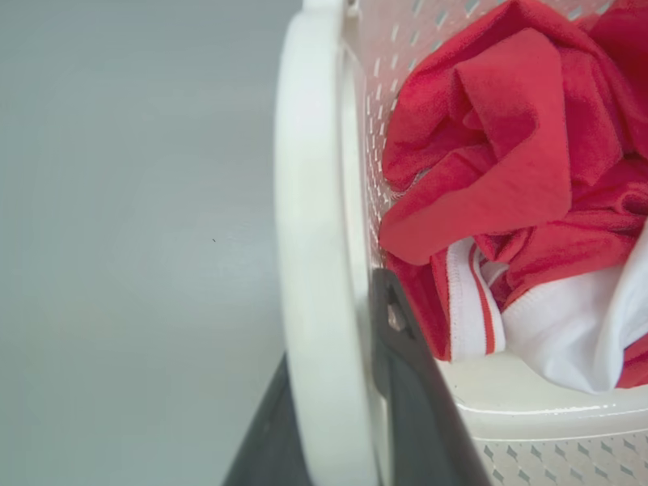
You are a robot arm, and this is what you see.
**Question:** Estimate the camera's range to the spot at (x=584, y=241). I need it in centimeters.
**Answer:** Looks like 13 cm.

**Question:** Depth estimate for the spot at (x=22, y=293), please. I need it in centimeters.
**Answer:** About 25 cm.

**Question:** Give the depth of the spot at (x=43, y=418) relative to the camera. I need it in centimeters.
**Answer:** I'd estimate 24 cm.

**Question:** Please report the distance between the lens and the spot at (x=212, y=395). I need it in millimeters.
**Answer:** 239 mm.

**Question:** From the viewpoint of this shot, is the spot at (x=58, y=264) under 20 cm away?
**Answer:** no

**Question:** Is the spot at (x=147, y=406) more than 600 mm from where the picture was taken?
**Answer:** no

